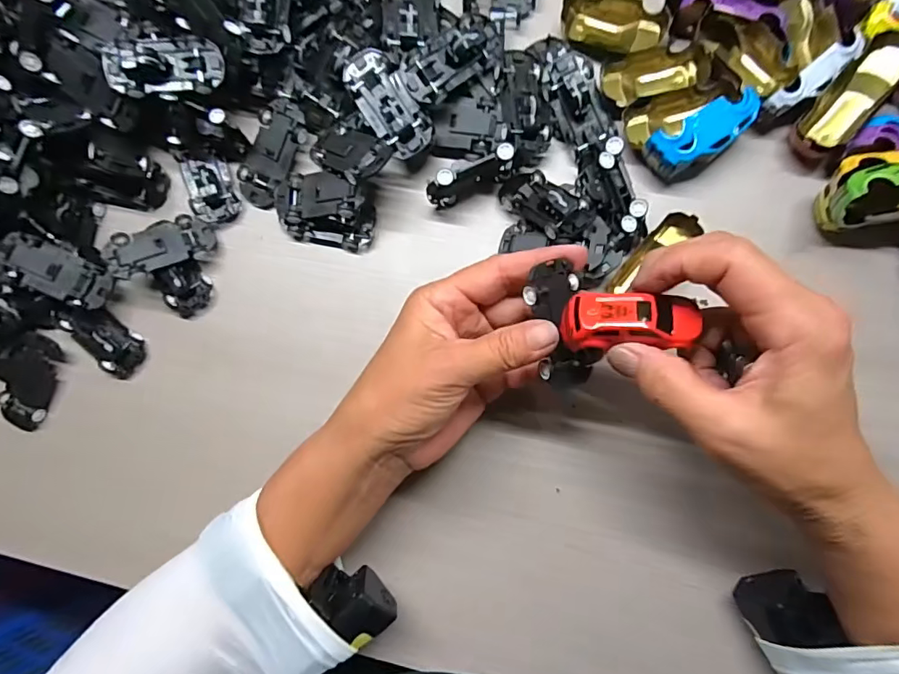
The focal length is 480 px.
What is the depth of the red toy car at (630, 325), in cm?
22.5
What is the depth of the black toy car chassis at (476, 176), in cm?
29.9
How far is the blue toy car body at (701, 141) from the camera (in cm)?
29.1
